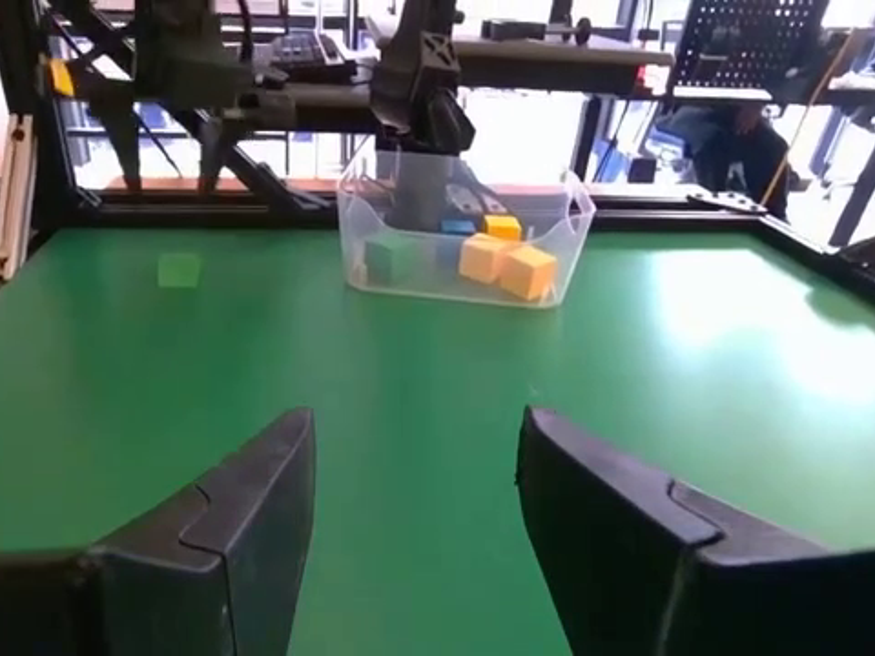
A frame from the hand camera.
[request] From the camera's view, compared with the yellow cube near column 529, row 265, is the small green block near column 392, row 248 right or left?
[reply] left
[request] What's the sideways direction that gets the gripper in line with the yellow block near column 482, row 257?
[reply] right
